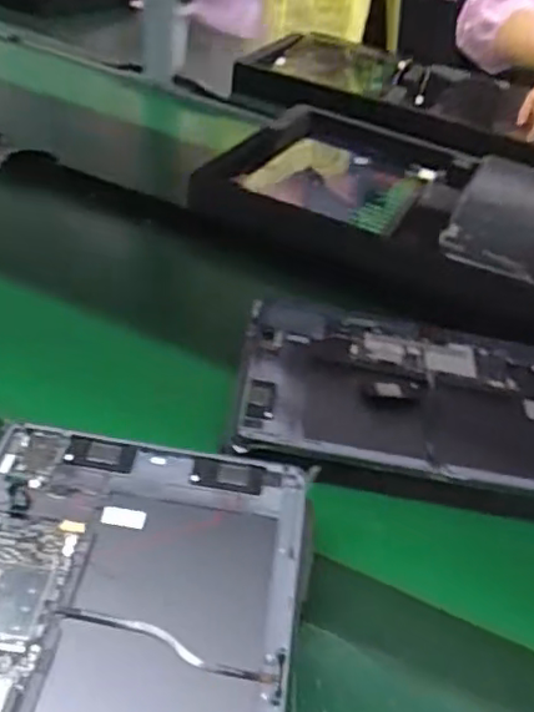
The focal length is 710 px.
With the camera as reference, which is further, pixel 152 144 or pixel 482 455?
pixel 152 144

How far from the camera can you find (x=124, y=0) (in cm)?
123.3

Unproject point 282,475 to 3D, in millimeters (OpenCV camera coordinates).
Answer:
(9, 69, 387)

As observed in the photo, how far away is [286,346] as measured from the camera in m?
0.519

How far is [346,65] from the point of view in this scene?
3.829 ft

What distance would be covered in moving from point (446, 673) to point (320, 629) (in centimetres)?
6.7

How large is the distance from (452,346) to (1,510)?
0.348m

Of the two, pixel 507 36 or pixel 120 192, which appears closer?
pixel 120 192

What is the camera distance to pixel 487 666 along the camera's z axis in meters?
0.339

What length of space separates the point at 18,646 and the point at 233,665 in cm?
9.4

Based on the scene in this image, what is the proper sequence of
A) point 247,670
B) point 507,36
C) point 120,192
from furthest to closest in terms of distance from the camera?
point 507,36, point 120,192, point 247,670

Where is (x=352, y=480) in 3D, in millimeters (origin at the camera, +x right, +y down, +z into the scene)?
(54, 81, 440)

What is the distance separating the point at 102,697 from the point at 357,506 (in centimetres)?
21.0

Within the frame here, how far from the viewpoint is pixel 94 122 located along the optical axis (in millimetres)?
937

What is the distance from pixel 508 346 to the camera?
0.554 metres

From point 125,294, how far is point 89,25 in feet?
1.986

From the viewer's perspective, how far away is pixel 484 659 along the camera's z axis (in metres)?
0.343

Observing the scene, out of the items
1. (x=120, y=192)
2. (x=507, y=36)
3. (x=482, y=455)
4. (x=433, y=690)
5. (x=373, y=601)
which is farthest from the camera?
(x=507, y=36)

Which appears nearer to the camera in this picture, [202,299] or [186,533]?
[186,533]

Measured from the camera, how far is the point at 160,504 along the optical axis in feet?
1.201

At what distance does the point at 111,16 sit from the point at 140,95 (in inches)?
10.41

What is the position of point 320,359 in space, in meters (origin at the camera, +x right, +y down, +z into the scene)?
(0.038, 0.007, 0.514)

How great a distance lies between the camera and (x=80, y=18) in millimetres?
1200
